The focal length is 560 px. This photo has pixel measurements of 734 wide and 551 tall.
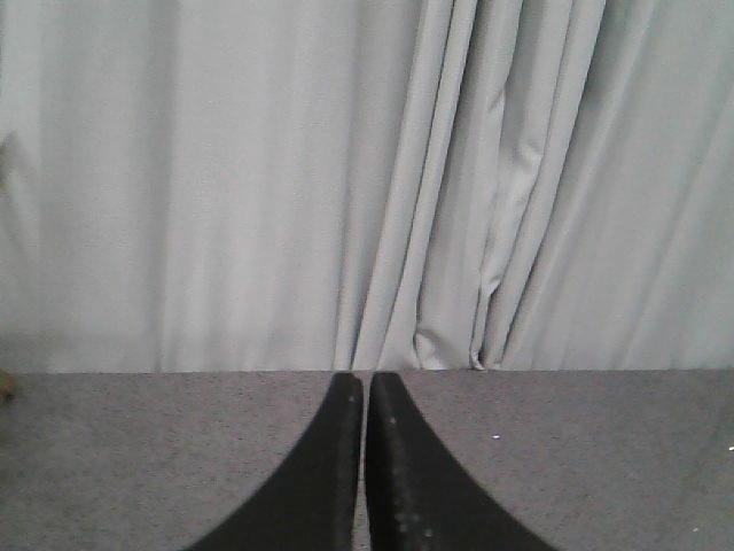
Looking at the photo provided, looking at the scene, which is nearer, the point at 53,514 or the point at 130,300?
the point at 53,514

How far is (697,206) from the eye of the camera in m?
0.739

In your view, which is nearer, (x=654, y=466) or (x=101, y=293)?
(x=101, y=293)

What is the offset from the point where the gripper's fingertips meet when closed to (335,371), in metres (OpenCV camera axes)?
(-0.040, 0.116, 0.591)

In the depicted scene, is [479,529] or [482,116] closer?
[479,529]

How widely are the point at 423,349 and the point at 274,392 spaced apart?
0.206 m

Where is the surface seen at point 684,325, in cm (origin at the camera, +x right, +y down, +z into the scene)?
(46.4, 10.7, 83.7)

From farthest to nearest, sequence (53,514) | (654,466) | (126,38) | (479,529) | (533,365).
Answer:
(533,365) → (654,466) → (126,38) → (53,514) → (479,529)

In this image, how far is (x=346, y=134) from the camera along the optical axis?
58.0cm

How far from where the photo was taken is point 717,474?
650 millimetres

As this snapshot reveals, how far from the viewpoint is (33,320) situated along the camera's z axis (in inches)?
22.78

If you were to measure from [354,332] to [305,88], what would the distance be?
0.304m

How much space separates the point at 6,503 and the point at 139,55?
390 millimetres

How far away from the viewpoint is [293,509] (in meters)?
0.068

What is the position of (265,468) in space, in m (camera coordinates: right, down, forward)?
(-0.097, 0.206, 0.542)

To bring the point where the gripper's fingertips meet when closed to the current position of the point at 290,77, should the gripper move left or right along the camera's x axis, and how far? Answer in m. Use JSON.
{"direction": "left", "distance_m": 0.073}

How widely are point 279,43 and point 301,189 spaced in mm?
143

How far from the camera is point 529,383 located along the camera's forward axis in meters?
0.756

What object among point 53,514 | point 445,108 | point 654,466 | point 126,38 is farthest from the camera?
point 654,466

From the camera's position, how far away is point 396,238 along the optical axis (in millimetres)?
636

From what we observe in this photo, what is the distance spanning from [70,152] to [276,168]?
186mm

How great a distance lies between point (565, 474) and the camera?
606 mm

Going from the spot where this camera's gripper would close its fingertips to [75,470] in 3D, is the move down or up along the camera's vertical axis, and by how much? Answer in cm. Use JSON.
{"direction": "down", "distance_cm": 15.9}

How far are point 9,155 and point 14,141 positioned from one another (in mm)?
14

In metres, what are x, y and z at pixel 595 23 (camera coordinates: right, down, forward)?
(0.234, -0.235, 0.587)

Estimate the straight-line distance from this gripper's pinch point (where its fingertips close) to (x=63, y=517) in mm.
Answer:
458

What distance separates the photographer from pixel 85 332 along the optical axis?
0.602 meters
